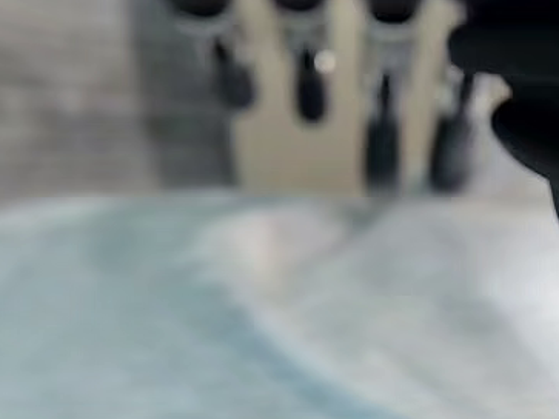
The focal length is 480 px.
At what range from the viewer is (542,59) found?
62mm

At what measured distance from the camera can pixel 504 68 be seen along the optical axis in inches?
2.68

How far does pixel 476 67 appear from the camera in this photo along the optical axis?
0.238ft

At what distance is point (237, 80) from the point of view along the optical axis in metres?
0.14
